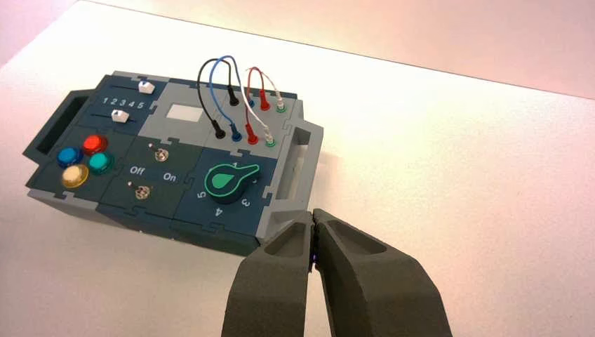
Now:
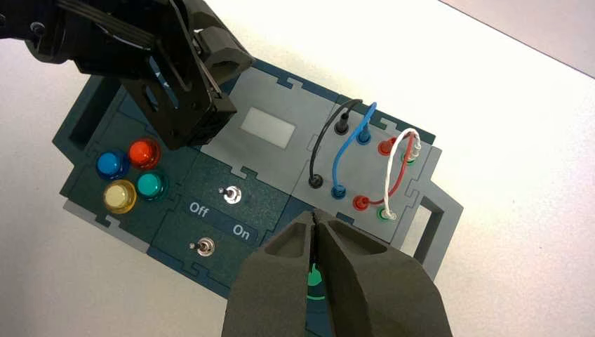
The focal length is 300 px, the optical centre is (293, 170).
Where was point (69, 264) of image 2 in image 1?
[25, 273]
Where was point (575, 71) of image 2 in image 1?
[395, 63]
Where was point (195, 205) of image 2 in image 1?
[134, 168]
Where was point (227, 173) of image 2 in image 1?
[158, 143]
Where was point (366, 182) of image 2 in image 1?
[255, 128]
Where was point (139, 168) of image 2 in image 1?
[91, 154]
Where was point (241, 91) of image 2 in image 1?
[165, 96]
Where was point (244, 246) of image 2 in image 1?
[172, 185]
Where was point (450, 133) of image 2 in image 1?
[326, 112]
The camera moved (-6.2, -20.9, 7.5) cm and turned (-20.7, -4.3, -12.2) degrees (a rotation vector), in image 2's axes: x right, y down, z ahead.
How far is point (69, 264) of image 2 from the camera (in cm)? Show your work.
Same point in image 1: (25, 273)
Lens distortion: small
Without the rotation = (25, 273) rotated by (20.7, 4.3, 12.2) degrees = (65, 108)
Parallax in y = 108 - 264 = -156 px
Pixels from centre = 108 - 170 = -62 px
Depth = (focal length × move down - pixels from centre × move ahead) / parallax = (300 × (-20.9) - (-62) × 7.5) / (-156) = (-6270 - (-465)) / (-156) = -5805 / (-156) = 37.2 cm
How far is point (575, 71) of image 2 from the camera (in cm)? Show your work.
Same point in image 1: (395, 63)
Lens distortion: small
Without the rotation = (395, 63) rotated by (20.7, 4.3, 12.2) degrees = (486, -54)
Parallax in y = -54 - 71 = -125 px
Pixels from centre = -54 - 170 = -224 px
Depth = (focal length × move down - pixels from centre × move ahead) / parallax = (300 × (-20.9) - (-224) × 7.5) / (-125) = (-6270 - (-1680)) / (-125) = -4590 / (-125) = 36.7 cm
